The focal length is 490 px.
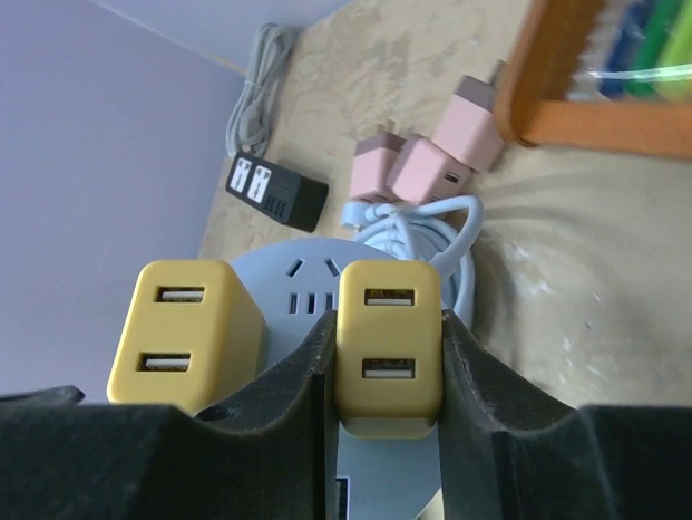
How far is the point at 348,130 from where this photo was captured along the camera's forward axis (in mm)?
452

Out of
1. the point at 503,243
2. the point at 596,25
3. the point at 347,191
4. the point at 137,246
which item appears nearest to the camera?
the point at 596,25

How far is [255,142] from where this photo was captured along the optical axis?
2.000 feet

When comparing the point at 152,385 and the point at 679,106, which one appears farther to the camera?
the point at 679,106

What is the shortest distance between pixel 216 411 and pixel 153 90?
0.79 m

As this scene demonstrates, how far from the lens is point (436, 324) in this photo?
0.11 metres

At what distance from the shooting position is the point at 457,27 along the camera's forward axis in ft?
1.14

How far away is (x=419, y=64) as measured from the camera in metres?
0.38

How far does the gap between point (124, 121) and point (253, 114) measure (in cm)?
26.1

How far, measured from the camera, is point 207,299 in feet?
0.42

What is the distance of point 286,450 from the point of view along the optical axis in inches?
2.40

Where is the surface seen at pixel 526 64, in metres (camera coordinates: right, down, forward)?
(0.088, -0.095, 0.229)

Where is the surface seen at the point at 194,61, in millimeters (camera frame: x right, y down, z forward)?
(-236, -311, 792)

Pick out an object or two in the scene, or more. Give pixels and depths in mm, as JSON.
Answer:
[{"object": "held plug", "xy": [387, 345], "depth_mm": 112}, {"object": "socket", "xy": [299, 278], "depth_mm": 180}]

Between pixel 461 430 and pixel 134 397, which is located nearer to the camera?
pixel 461 430

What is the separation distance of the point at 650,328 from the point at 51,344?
0.77m

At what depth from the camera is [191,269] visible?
0.439 feet

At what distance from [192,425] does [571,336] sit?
212 mm
